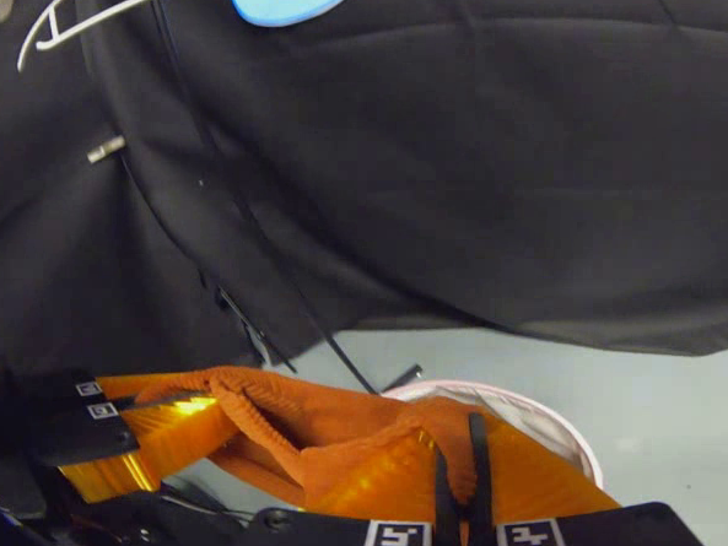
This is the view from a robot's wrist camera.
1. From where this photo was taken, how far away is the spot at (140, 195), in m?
Approximately 0.86 meters.
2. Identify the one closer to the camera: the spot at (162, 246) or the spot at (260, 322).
The spot at (162, 246).
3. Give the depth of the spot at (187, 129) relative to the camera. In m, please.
Approximately 0.77 meters.
